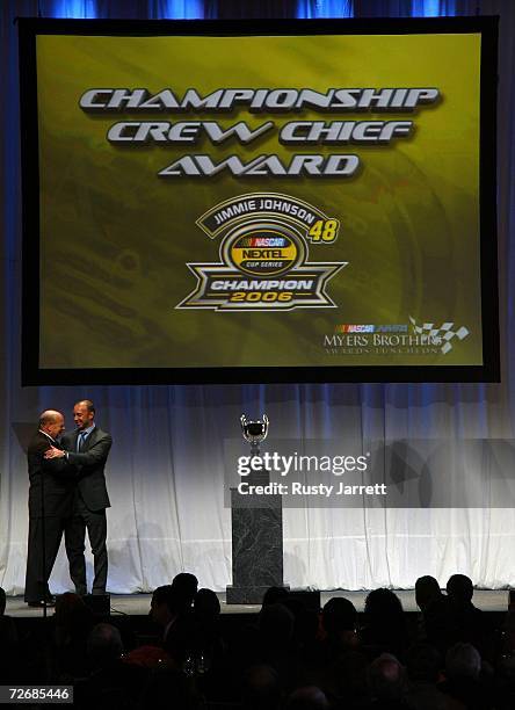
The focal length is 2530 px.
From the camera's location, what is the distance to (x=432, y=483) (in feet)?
60.4

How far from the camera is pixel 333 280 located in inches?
690

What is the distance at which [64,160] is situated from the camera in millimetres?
17469

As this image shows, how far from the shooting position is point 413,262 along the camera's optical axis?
17.5m

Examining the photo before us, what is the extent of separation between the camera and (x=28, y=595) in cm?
1585

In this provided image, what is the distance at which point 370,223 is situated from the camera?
57.7ft

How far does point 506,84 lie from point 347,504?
10.7 ft

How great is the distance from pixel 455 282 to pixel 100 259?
246 centimetres

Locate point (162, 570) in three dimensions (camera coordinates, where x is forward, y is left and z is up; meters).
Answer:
(18.19, 0.68, -1.54)

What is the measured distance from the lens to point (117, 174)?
690 inches

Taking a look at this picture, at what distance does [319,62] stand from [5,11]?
2.46 m

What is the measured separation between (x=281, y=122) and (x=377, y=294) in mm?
1370

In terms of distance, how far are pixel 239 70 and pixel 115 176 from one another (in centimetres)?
113

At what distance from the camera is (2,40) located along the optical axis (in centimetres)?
1830

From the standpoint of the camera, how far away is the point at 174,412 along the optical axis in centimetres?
1847

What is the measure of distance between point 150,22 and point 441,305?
280 cm

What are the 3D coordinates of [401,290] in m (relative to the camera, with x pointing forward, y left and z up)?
(17.48, -1.00, 0.44)

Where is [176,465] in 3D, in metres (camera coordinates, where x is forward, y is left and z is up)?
(18.45, 0.59, -0.81)
